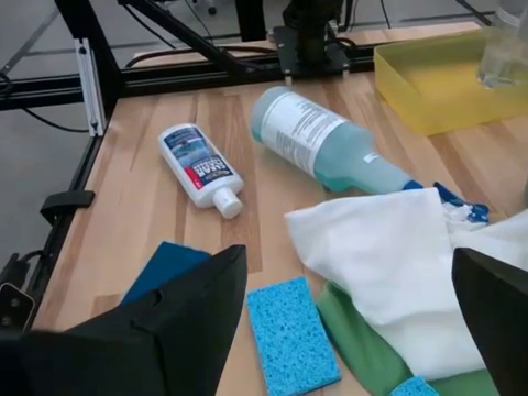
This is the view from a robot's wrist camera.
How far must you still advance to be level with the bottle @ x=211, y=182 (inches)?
Looks like 12.8 inches.
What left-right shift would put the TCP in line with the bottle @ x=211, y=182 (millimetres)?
Estimate: 143 millimetres to the left.
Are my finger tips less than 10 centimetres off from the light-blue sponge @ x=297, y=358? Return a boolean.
false
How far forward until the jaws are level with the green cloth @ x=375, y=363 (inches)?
Something like 6.0 inches.
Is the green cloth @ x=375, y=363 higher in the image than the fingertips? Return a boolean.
False.
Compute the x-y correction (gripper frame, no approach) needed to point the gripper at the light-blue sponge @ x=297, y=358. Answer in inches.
Shift 1.2 inches to the left and 7.3 inches down.
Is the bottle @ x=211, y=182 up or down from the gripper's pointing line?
In the gripper frame, pointing straight at the bottle @ x=211, y=182 requires the gripper to move down.
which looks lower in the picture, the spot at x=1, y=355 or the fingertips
In the picture, the spot at x=1, y=355 appears lower than the fingertips.
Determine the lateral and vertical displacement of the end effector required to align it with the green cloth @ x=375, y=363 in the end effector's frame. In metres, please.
To line the gripper up with the green cloth @ x=375, y=363 in its own frame, it should move 0.041 metres to the right and 0.195 metres down.
